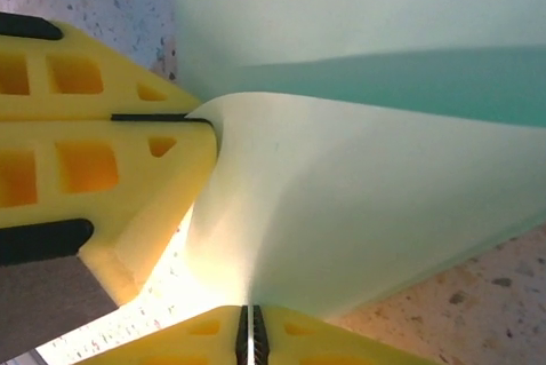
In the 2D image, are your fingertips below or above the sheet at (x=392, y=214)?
below
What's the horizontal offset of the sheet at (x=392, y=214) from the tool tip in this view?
right: 1.0 inches
